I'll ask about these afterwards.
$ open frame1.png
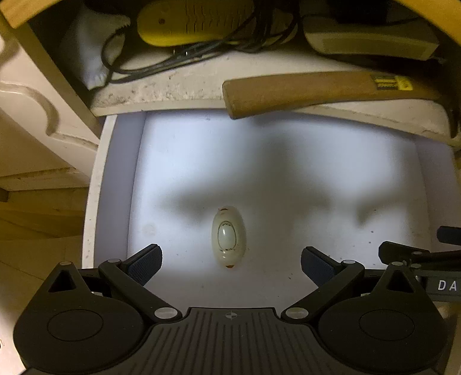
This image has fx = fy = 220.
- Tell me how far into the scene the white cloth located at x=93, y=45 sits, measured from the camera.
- 11.1 centimetres
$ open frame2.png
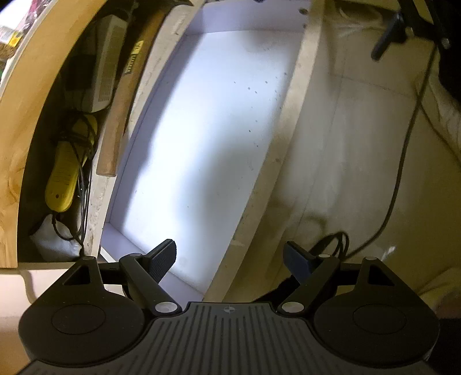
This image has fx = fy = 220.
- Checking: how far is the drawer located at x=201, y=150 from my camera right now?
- 22.8 centimetres
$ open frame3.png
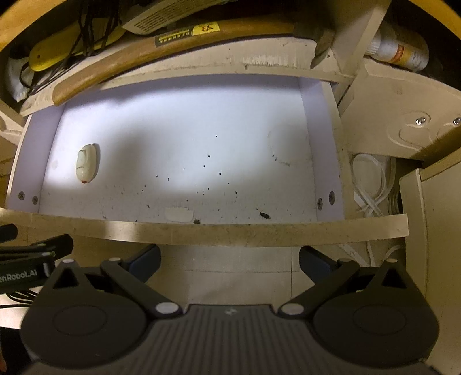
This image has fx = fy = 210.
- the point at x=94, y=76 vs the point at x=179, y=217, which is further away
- the point at x=179, y=217
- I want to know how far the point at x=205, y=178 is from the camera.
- 21.4 centimetres
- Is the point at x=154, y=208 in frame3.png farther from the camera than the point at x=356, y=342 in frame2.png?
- yep
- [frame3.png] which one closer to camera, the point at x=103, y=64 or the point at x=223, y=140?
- the point at x=103, y=64
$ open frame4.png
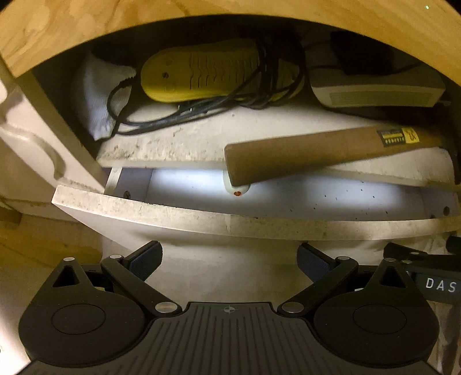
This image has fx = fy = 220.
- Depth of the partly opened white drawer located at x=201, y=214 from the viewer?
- 13.2 centimetres
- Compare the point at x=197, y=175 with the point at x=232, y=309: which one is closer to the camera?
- the point at x=232, y=309
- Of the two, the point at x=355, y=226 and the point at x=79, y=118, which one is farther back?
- the point at x=79, y=118
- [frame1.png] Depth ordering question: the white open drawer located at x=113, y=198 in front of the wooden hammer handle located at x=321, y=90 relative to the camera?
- nope
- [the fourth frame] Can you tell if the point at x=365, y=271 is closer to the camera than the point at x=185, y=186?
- yep
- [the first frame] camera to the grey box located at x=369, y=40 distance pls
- 12.1 centimetres
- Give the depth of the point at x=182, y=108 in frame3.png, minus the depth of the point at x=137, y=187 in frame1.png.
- 3.6 centimetres
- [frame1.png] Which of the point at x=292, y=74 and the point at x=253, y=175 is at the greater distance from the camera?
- the point at x=253, y=175
